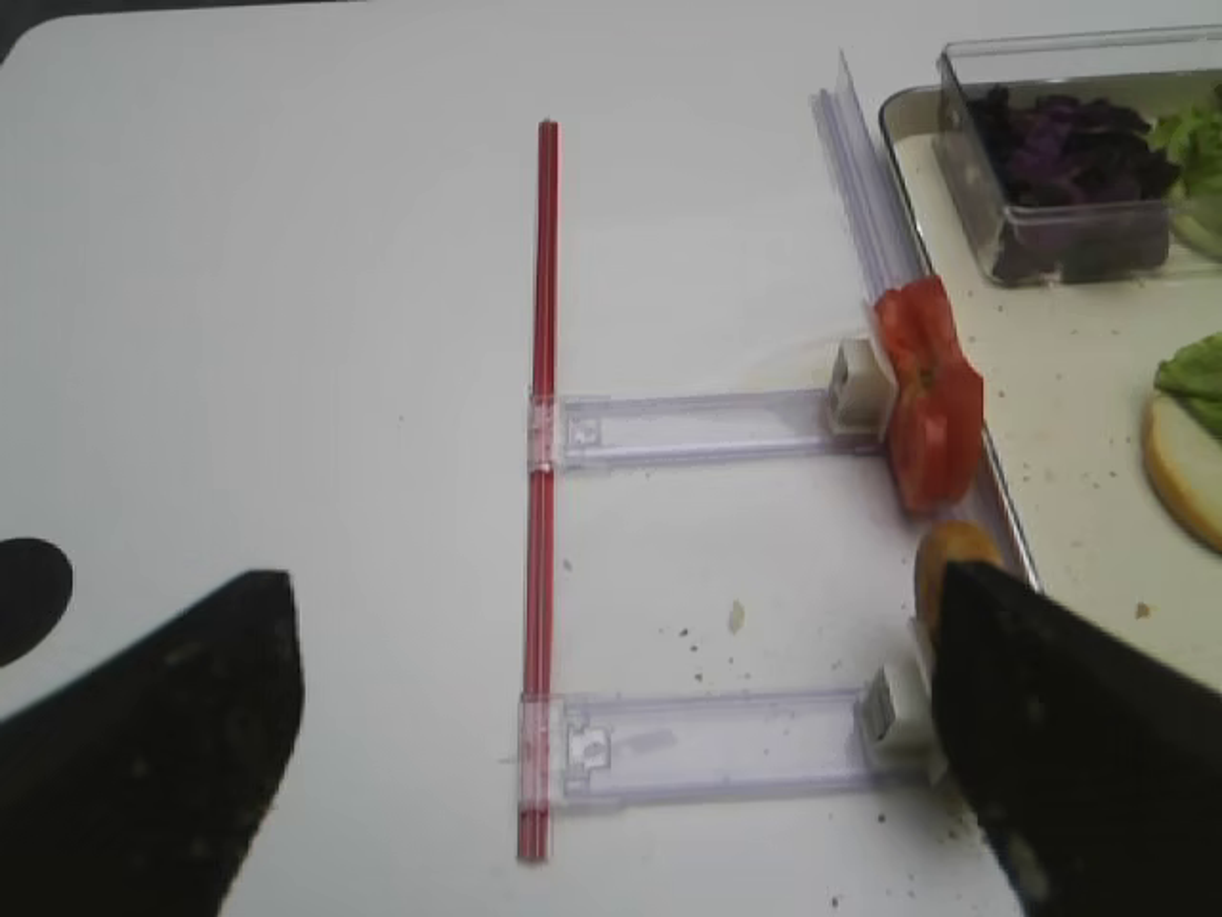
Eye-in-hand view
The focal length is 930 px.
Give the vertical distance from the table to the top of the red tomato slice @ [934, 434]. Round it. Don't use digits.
seven centimetres

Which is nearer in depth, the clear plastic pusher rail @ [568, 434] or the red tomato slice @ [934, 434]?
the red tomato slice

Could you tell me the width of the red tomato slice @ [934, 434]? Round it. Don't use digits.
three centimetres

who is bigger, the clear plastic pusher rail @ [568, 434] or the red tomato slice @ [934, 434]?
the clear plastic pusher rail

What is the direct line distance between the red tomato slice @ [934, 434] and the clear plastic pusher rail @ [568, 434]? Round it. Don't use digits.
sixteen centimetres

